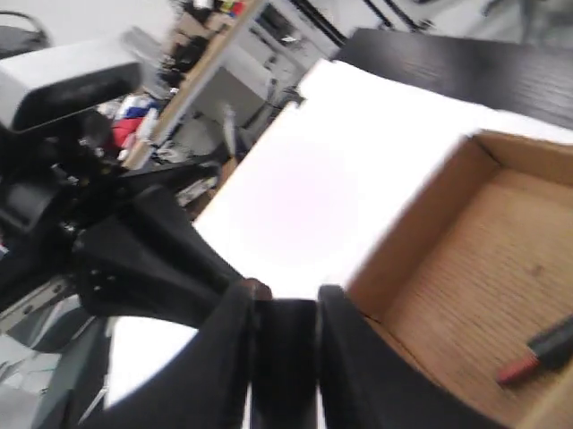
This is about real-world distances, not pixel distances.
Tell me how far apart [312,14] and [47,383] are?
7.165 feet

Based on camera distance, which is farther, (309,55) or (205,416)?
(309,55)

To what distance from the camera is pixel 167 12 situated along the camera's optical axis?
14.767 feet

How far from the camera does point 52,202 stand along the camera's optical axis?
0.203 metres

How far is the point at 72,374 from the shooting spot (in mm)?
1904

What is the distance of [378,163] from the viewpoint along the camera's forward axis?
0.453 meters

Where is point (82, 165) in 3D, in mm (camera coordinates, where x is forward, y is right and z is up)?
(215, -99, 14)

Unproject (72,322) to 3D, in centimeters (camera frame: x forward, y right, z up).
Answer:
(202.9, -98.0, -58.4)

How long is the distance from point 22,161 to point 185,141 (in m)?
3.489

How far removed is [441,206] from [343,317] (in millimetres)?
250

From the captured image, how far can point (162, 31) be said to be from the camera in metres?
4.568

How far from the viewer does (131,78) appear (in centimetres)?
21.6

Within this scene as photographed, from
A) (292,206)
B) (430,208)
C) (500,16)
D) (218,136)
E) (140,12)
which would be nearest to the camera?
(430,208)

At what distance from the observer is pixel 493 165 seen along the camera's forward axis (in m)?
0.326

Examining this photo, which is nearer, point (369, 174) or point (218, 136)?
point (369, 174)

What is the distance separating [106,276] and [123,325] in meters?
0.641

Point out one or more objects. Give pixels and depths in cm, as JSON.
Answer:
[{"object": "sleeve", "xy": [285, 349], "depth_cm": 10.5}]

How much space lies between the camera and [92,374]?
771mm
